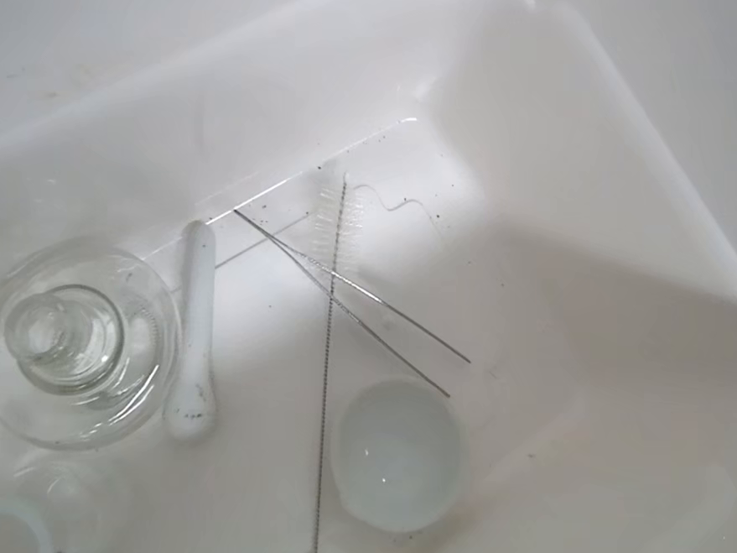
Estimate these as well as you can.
Which way should the pestle slide to get closer to the centre of the photo, right or left?
Right
Of the two sideways gaps around the pestle, is the gap to the left border the larger one?
No
